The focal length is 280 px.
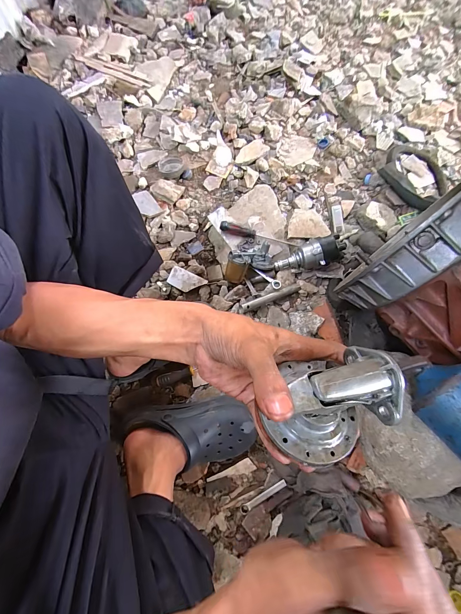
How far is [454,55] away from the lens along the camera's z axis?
1.04m

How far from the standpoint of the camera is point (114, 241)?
0.41m

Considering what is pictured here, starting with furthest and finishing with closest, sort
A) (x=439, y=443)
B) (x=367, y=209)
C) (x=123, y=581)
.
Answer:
(x=367, y=209)
(x=439, y=443)
(x=123, y=581)

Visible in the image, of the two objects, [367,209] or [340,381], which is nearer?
[340,381]

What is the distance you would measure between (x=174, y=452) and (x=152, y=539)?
0.395 feet

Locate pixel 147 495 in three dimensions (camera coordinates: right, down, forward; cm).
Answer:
(-13.0, 29.5, 43.7)

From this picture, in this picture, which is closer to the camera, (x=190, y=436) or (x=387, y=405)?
(x=387, y=405)

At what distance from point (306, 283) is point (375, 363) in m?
0.56

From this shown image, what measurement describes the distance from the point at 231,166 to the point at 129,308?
74.8 cm

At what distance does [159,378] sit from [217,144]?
748 mm

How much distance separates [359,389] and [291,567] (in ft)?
0.35

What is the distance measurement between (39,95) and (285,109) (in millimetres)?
880

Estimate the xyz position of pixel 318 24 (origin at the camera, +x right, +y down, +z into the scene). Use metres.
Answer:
(0.343, -1.106, 1.093)

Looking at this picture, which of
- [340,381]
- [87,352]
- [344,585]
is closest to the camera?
[344,585]

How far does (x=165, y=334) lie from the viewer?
0.26m

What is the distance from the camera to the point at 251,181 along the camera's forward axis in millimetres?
860

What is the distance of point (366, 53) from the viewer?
1.04 meters

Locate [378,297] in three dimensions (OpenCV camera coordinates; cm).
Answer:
(24.4, -1.6, 45.9)

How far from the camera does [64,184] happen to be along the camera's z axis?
323 millimetres

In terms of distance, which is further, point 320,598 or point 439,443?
point 439,443

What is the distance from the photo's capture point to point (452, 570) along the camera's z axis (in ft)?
1.78

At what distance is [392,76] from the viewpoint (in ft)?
3.23

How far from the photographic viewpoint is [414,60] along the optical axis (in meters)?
1.03
